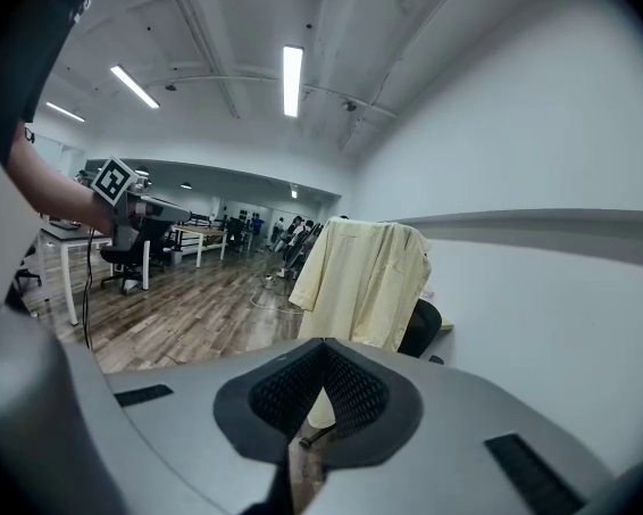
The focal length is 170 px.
Operator: Find the yellow shirt. Give the pixel, then the depth in m. It may not be in the frame, in which case answer "None".
Robot: (362, 281), 0.4 metres
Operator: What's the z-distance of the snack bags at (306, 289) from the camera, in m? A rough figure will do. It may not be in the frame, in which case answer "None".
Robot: None
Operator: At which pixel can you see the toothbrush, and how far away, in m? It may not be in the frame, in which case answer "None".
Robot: None
Operator: What distance is the spot at pixel (299, 121) from the camera at, in m? A rough figure will do.
Robot: Around 2.9 metres.
